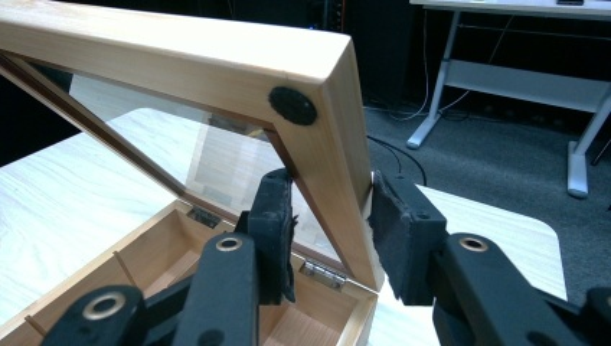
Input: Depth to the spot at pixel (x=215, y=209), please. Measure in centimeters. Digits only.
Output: 31.3
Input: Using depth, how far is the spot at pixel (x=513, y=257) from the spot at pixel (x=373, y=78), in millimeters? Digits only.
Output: 1806
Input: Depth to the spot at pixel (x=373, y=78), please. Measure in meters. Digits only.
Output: 2.018
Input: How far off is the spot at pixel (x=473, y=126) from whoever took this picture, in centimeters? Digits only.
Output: 203.5
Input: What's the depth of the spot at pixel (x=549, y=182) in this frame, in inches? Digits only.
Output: 61.4
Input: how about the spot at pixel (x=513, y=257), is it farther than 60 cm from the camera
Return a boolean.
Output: False
